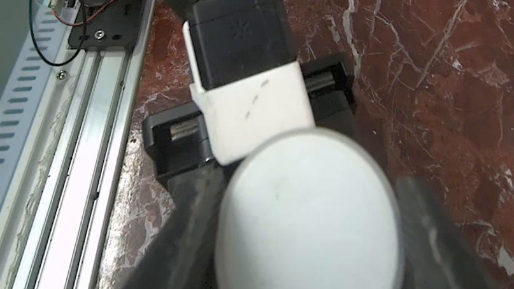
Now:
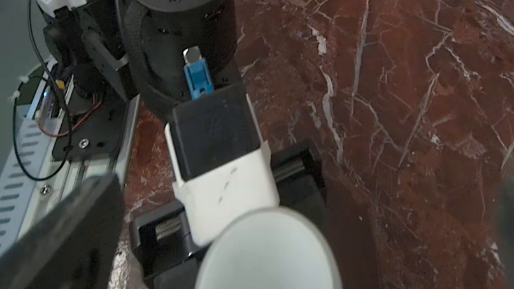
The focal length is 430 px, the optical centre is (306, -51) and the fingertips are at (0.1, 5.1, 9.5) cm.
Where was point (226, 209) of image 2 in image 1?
[255, 125]
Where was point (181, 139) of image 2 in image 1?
[202, 41]
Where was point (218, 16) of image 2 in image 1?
out of view
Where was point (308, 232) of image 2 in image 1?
[365, 165]
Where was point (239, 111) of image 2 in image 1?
[272, 15]
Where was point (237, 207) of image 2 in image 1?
[270, 125]
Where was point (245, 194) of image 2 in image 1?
[278, 111]
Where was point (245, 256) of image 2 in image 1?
[288, 184]
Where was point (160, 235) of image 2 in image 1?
[175, 136]
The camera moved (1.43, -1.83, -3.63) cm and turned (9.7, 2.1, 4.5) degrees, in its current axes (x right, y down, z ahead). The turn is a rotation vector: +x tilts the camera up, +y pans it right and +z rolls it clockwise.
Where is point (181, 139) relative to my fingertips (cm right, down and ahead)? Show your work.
Same point in image 1: (202, 41)
Lens distortion: small, but non-square pixels can throw off triangulation
Depth: about 15.9 cm
Right of the camera: about -4.6 cm
Down from the camera: about 6.5 cm
Offset = (right, down, depth) - fingertips = (-4.6, 6.5, 15.9) - (0.1, 5.1, 9.5) = (-4.7, 1.4, 6.4) cm
Between the fingers? no
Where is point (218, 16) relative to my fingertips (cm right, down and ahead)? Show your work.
Same point in image 1: out of view, so can't triangulate
Depth: about 24.1 cm
Right of the camera: about -4.9 cm
Down from the camera: about 3.5 cm
Offset = (right, down, depth) - fingertips = (-4.9, 3.5, 24.1) - (0.1, 5.1, 9.5) = (-5.0, -1.6, 14.6) cm
Between the fingers? no
